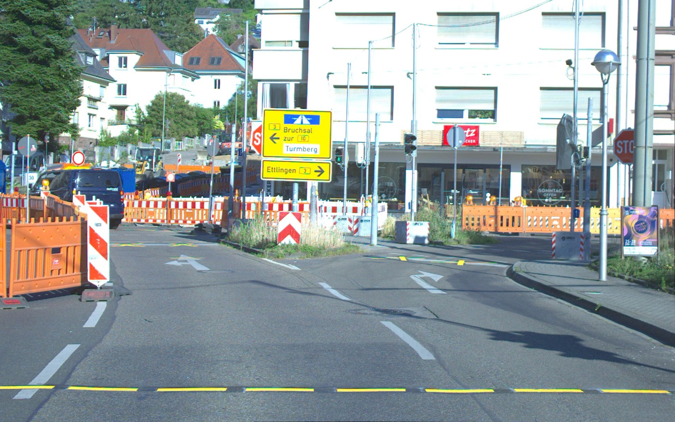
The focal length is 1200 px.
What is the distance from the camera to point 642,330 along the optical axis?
45.3 feet

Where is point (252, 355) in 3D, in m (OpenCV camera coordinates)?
(-0.76, 1.35, 10.95)

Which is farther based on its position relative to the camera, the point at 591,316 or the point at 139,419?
the point at 591,316

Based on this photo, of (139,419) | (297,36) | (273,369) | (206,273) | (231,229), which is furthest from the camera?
(297,36)

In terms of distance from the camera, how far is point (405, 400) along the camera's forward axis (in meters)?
8.72

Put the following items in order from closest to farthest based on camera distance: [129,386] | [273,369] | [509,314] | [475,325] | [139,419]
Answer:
[139,419] < [129,386] < [273,369] < [475,325] < [509,314]

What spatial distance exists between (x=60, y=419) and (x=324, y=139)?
2157 cm

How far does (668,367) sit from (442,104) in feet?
127

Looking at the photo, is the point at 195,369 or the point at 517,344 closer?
the point at 195,369

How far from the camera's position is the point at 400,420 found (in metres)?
7.99

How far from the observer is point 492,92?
1918 inches

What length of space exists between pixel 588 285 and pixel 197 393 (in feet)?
36.3

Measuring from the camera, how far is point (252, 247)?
26.9 metres

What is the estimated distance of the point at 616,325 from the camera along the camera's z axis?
14.1m

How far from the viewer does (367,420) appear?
8.00m

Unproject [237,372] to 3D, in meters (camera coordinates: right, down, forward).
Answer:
(-0.80, 1.35, 9.90)

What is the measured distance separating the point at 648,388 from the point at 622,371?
949 millimetres

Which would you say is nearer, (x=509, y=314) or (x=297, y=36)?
(x=509, y=314)

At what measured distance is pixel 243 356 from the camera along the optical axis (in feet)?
35.5

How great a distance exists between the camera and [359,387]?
9374 mm

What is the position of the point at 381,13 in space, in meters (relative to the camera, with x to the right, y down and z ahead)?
(1.91, -7.89, 49.61)

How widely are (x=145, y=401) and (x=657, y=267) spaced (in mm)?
13234

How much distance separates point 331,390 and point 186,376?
1215 mm
